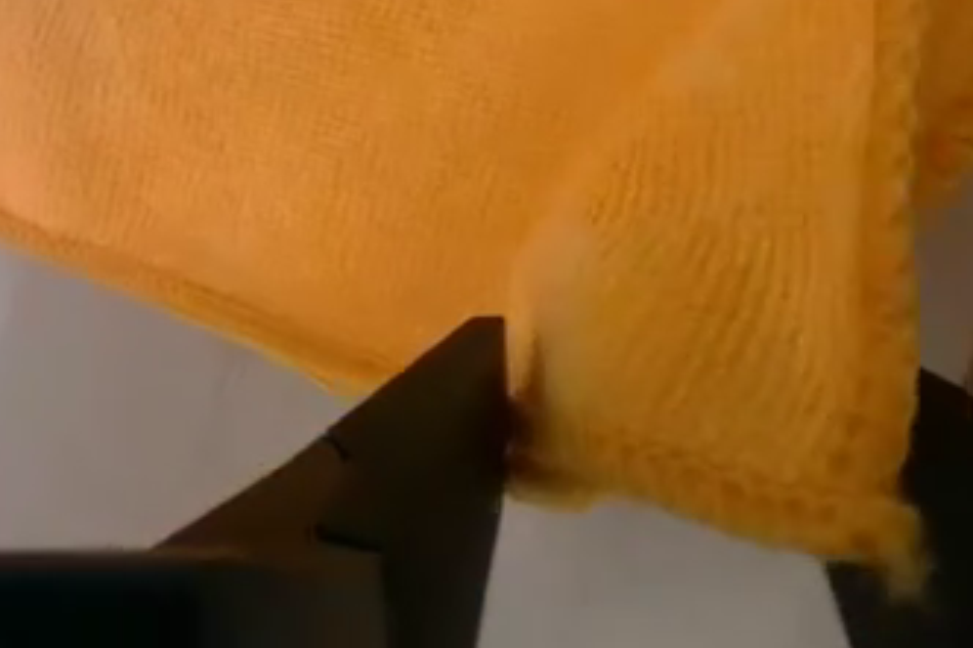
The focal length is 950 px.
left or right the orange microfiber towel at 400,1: left
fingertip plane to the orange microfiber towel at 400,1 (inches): 1.6
